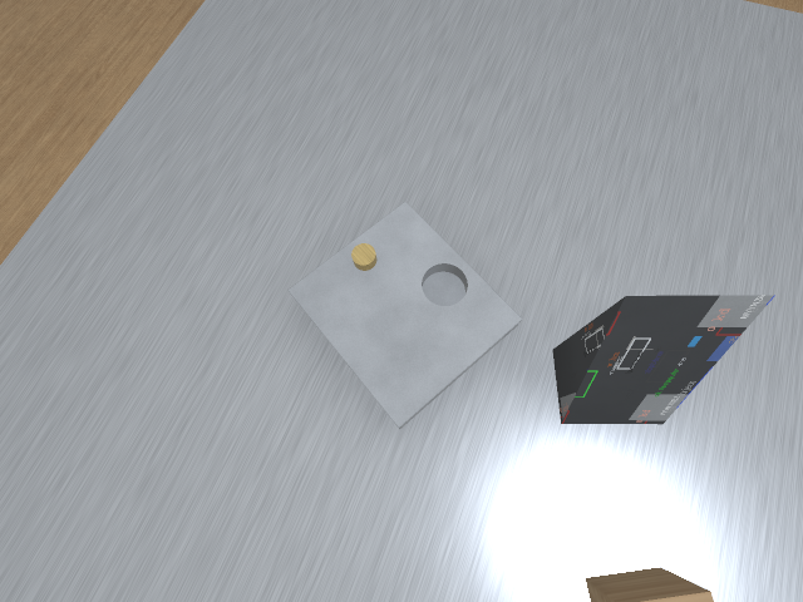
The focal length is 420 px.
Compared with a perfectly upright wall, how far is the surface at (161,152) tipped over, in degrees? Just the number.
90
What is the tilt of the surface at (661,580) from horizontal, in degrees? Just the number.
90
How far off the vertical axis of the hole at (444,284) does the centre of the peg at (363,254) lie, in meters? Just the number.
0.053
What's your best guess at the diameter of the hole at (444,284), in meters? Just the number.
0.028
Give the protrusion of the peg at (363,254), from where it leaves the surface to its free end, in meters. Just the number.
0.008
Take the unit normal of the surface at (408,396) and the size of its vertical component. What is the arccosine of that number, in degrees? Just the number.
0
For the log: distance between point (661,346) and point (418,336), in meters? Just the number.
0.123
